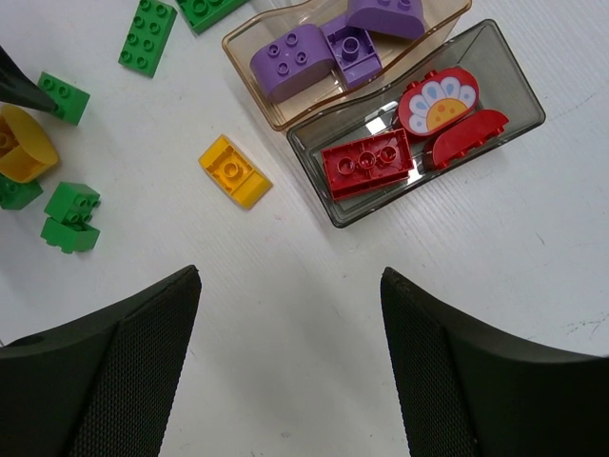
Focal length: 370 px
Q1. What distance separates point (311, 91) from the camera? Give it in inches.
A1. 12.8 in

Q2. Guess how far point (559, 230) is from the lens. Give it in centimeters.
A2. 30.8 cm

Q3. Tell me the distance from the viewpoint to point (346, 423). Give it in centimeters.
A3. 33.4 cm

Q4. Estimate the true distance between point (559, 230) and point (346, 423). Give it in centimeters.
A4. 24.7 cm

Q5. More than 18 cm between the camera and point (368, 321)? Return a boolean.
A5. True

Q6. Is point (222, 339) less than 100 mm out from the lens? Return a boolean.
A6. False

